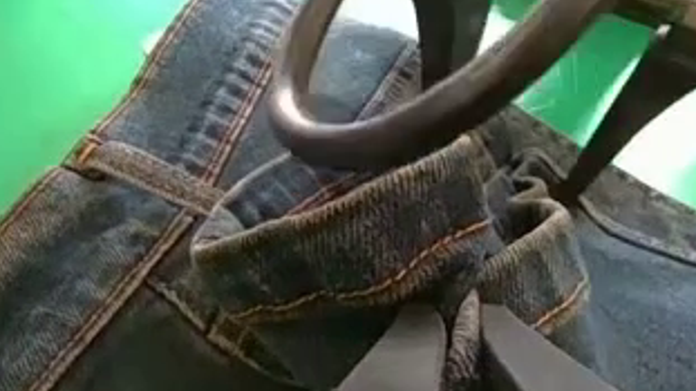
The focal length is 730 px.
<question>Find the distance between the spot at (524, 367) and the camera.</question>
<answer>Around 8.1 centimetres.</answer>
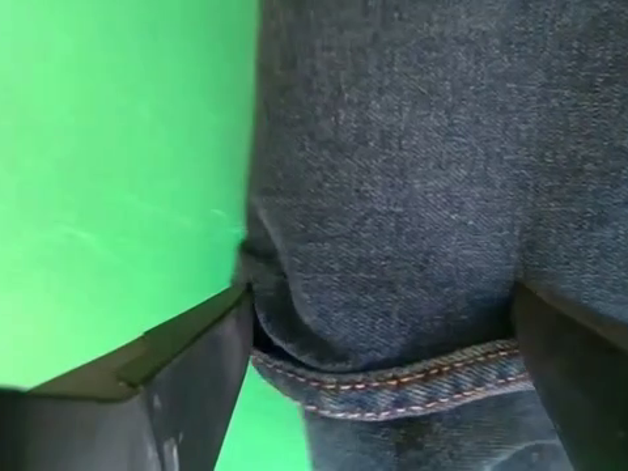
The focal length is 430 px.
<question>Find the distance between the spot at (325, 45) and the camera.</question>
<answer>Around 9.5 centimetres.</answer>
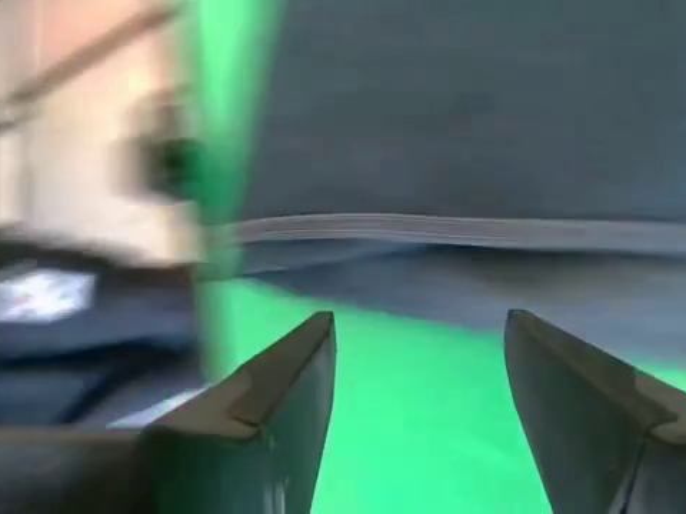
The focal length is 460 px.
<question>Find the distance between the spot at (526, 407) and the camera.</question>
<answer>Around 9.5 centimetres.</answer>
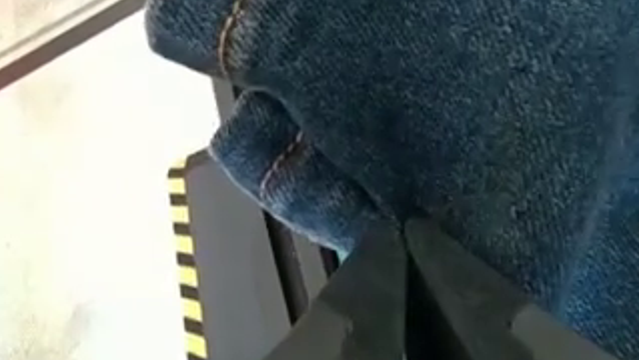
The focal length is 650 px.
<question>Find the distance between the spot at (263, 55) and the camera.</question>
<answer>Around 11.1 centimetres.</answer>
